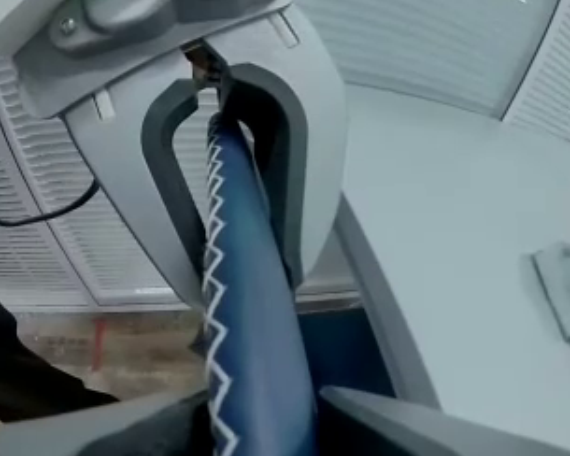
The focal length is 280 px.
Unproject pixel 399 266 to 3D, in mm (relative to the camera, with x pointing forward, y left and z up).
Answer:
(189, -80, -26)

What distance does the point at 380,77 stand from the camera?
0.51 metres

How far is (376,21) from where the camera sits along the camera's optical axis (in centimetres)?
43.2

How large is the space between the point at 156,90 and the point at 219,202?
0.05 metres

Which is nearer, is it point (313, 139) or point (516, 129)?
point (313, 139)

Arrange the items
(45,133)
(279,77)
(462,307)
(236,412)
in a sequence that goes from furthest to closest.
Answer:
(45,133) → (462,307) → (279,77) → (236,412)

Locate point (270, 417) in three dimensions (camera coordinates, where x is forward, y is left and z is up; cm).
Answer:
(7.3, 0.4, -5.6)

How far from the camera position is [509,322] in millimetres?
166

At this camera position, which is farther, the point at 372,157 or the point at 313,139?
the point at 372,157

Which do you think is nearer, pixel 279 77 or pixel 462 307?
pixel 279 77

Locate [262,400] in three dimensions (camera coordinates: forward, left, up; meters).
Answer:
(0.075, 0.006, -0.052)

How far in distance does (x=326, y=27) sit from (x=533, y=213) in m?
0.42

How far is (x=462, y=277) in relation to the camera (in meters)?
0.19

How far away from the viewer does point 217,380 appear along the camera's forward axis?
7.9cm

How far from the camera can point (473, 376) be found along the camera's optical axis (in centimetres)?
13.5

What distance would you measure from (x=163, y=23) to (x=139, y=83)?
0.02 metres

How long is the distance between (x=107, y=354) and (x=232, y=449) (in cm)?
98.5

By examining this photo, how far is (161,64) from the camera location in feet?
0.30

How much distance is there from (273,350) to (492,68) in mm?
747

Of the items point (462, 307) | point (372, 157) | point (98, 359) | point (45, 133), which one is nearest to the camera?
point (462, 307)

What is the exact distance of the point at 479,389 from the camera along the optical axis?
12.9 centimetres

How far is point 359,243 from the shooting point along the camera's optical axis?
0.695ft

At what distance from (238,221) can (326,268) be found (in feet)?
2.92
